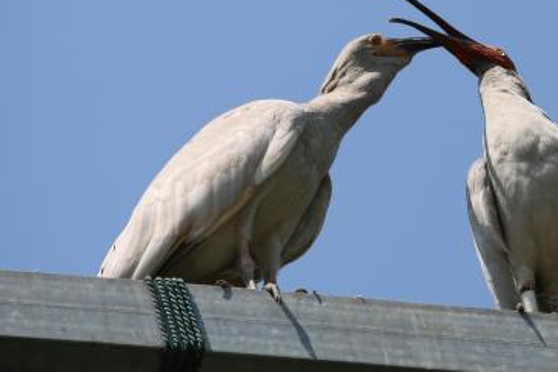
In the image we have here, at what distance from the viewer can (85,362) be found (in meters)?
12.3

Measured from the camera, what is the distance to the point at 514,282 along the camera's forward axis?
22.0 m

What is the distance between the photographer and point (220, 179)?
64.8 feet

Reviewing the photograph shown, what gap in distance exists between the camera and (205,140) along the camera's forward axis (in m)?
20.8

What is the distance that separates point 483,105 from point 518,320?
9.50m

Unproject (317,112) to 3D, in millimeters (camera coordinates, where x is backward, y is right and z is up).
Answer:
(-21417, 238, 452)

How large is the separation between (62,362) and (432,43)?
1174 cm

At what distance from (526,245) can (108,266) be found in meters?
2.83

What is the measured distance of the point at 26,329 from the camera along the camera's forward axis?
1206 centimetres

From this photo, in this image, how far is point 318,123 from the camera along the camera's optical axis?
21230 mm

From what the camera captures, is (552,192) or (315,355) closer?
(315,355)

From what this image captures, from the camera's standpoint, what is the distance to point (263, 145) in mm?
20286

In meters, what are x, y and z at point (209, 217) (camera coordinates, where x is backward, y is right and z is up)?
(-19.55, -0.39, -0.18)

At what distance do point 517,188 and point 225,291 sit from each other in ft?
26.9

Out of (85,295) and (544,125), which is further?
(544,125)

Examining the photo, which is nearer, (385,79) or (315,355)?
(315,355)

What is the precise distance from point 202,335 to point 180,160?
810 cm

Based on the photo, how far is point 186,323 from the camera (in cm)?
1257

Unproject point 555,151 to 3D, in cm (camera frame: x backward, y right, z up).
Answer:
(-2119, 170, 21)

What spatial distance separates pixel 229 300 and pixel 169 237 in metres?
6.46

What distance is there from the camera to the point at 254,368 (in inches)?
496
